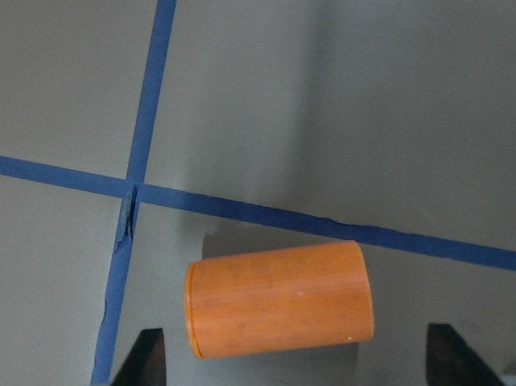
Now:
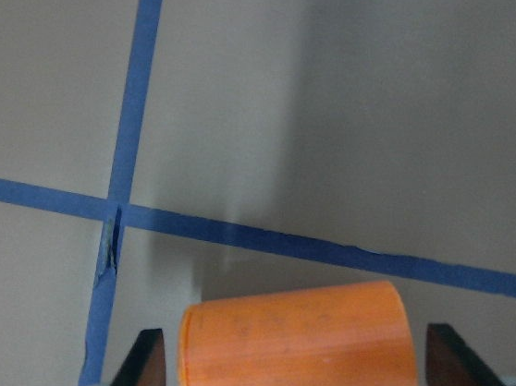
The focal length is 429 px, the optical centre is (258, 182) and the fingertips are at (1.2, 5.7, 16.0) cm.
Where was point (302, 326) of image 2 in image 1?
[282, 269]
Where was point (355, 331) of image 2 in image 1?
[325, 274]
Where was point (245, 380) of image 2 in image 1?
[237, 311]
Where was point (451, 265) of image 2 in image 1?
[408, 234]
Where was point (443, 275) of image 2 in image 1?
[401, 242]
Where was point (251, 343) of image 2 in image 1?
[242, 283]
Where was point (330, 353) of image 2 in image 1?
[304, 289]
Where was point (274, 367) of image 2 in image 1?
[260, 300]
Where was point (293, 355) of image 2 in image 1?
[275, 290]
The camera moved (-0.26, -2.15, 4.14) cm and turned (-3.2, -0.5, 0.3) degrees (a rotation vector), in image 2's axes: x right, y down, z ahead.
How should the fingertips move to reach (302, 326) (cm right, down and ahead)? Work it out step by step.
Same point in image 1: (282, 269)
Lens distortion: small
Without the rotation = (282, 269) rotated by (3.2, 0.5, -0.3) degrees = (286, 244)
Shift in y = 244 - 326 = -82 px
Pixels from centre = 244 - 182 = 62 px
Depth = (focal length * move down - pixels from centre * move ahead) / shift = (429 * (-2.15) - 62 * 4.14) / (-82) = (-922.35 - 256.68) / (-82) = -1179.03 / (-82) = 14.4 cm
Right of the camera = (x - centre x) * depth / focal length = (302 - 258) * 14.4 / 429 = 1.5 cm
Down from the camera = (y - centre y) * depth / focal length = (326 - 182) * 14.4 / 429 = 4.8 cm
Offset = (right, down, depth) - fingertips = (1.5, 4.8, 14.4) - (1.2, 5.7, 16.0) = (0.3, -0.9, -1.6) cm
Between the fingers? maybe
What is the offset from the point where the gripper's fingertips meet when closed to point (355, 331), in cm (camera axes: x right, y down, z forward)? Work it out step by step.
Same point in image 1: (325, 274)
Lens distortion: small
Without the rotation = (325, 274) rotated by (3.2, 0.5, -0.3) degrees = (329, 249)
Shift in y = 249 - 331 = -82 px
Pixels from centre = 249 - 182 = 67 px
Depth = (focal length * move down - pixels from centre * move ahead) / shift = (429 * (-2.15) - 67 * 4.14) / (-82) = (-922.35 - 277.38) / (-82) = -1199.73 / (-82) = 14.6 cm
Right of the camera = (x - centre x) * depth / focal length = (355 - 258) * 14.6 / 429 = 3.3 cm
Down from the camera = (y - centre y) * depth / focal length = (331 - 182) * 14.6 / 429 = 5.1 cm
Offset = (right, down, depth) - fingertips = (3.3, 5.1, 14.6) - (1.2, 5.7, 16.0) = (2.1, -0.6, -1.4) cm
Between the fingers? maybe
